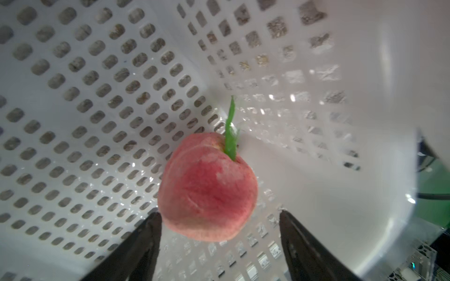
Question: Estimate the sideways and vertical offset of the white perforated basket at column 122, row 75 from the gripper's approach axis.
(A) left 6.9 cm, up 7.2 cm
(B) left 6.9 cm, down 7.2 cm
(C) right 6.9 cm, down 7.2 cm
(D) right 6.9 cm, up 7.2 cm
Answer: A

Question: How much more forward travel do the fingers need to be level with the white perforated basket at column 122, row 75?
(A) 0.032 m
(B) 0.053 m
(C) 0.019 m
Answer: B

